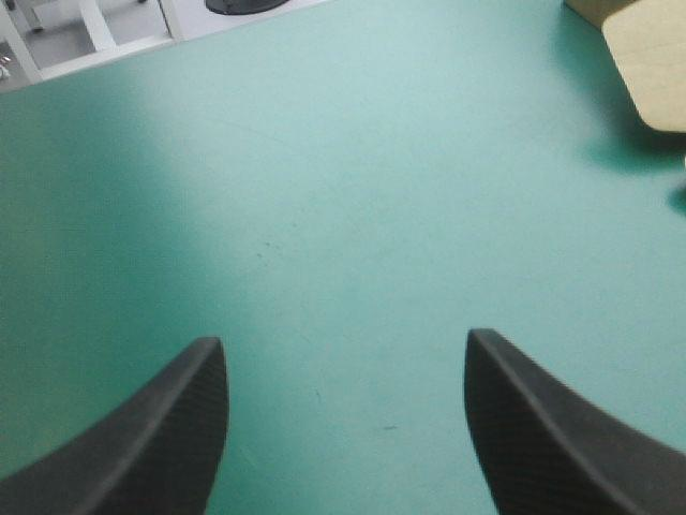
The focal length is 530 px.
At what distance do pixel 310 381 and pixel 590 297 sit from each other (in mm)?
208

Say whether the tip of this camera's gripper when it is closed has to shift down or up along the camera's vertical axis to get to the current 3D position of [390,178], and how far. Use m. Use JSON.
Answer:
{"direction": "up", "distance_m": 0.081}

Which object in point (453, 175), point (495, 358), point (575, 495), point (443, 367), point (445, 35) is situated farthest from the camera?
point (445, 35)

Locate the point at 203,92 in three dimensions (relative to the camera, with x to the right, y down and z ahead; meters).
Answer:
(-0.163, -0.167, 0.641)

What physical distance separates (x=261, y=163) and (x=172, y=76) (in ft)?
0.77

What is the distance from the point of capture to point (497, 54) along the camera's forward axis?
24.75 inches

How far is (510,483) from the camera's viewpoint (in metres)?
0.09

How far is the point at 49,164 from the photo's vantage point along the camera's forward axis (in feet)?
1.87

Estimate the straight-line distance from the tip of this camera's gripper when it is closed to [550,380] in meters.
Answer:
0.04

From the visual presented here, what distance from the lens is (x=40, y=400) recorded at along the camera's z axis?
1.220 feet

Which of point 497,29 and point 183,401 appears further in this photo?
point 497,29

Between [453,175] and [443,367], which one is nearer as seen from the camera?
[443,367]

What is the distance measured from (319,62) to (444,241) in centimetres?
33.4

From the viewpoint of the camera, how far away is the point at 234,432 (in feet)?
1.12

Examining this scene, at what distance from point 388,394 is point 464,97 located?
1.168ft

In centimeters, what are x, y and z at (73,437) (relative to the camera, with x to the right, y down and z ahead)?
(-17.4, 13.6, 35.2)

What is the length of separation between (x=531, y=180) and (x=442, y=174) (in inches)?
3.06

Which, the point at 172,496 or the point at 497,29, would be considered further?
the point at 497,29

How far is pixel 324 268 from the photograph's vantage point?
1.406 feet

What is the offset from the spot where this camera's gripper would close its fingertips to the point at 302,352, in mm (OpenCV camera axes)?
(-27, 55, 256)

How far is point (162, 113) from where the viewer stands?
2.028ft

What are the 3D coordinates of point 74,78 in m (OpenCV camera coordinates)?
(-0.345, -0.199, 0.699)

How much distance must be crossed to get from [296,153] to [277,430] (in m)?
0.29

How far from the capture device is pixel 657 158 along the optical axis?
0.48 meters

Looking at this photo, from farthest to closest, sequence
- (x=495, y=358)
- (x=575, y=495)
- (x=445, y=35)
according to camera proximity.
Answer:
(x=445, y=35) → (x=495, y=358) → (x=575, y=495)

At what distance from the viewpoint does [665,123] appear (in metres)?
0.47

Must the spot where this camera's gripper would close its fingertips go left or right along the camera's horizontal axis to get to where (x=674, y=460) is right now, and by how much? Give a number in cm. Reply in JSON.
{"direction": "right", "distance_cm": 4.1}
